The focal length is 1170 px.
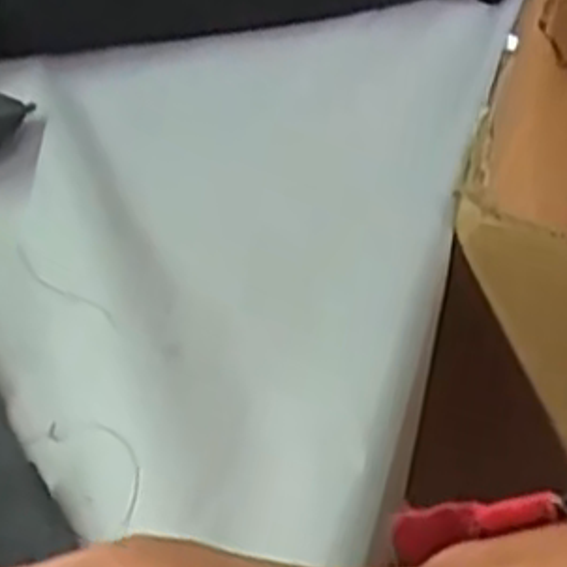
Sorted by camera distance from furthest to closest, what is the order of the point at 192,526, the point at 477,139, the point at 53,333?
the point at 477,139
the point at 53,333
the point at 192,526

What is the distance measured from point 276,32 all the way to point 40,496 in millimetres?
280

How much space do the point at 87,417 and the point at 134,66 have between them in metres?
0.21

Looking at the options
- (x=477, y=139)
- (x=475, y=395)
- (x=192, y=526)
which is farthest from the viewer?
(x=475, y=395)

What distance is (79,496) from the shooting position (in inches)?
16.54

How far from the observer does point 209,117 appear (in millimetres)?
560

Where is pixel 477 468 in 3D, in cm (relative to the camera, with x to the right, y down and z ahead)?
(9.9, 9.4, 59.1)

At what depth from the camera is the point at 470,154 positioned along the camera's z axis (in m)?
0.52

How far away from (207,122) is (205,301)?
4.19 inches

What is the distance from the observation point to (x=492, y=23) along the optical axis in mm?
584

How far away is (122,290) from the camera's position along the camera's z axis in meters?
0.48

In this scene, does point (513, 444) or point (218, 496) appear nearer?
point (218, 496)

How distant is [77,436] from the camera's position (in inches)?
17.13

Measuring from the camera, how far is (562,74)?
3.038 ft

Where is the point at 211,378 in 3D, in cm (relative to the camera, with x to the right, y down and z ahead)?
(-2.8, 3.7, 45.0)

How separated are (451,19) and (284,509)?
28.8 cm

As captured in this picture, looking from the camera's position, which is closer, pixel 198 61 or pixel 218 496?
pixel 218 496

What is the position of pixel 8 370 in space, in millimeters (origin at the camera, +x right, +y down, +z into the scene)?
(-109, 35, 460)

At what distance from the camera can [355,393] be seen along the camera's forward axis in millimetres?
445

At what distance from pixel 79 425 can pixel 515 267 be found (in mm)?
184

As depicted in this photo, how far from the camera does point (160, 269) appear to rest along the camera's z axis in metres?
0.49

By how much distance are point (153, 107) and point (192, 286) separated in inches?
4.16

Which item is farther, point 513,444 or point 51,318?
point 513,444
